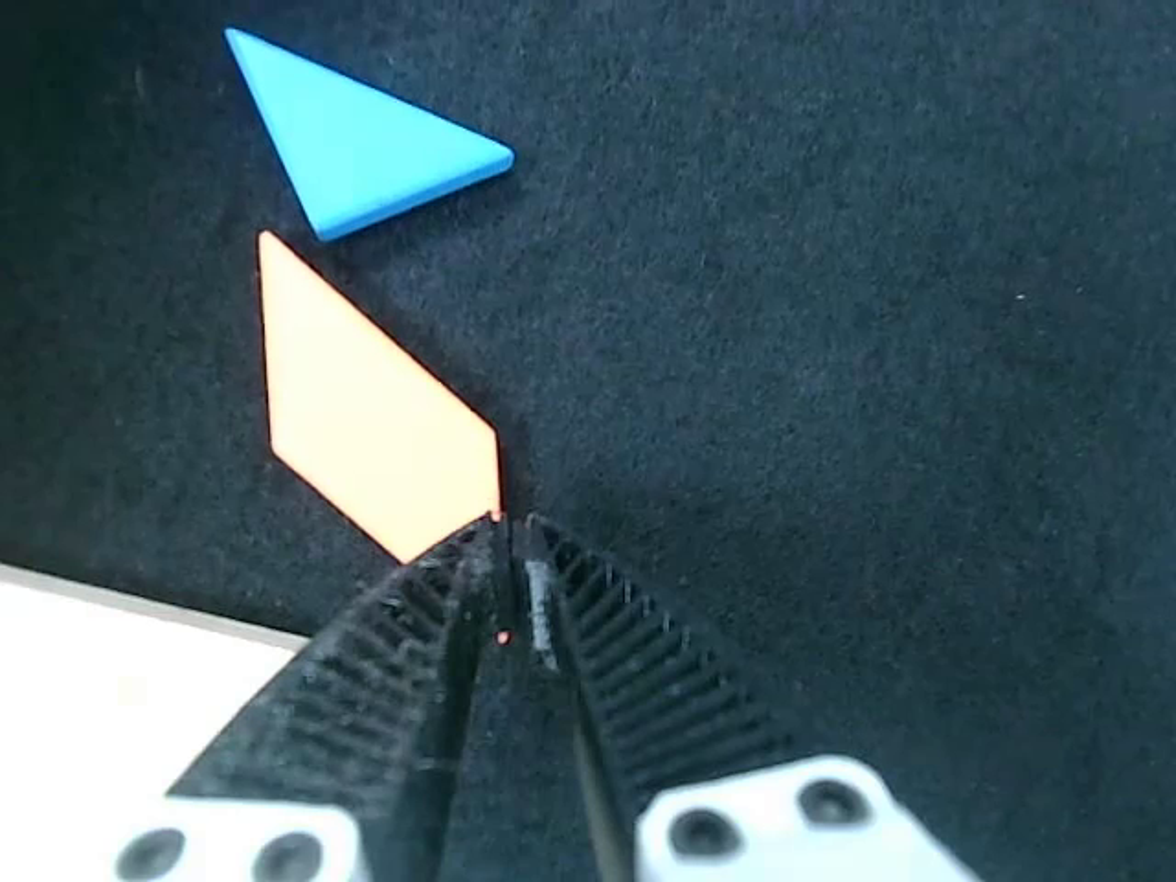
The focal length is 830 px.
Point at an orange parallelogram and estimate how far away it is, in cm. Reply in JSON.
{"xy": [368, 414], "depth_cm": 13.8}
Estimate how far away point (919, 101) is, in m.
0.154
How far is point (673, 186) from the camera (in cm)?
14.9
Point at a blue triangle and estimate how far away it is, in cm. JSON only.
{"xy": [361, 131], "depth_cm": 13.6}
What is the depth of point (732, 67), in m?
0.151
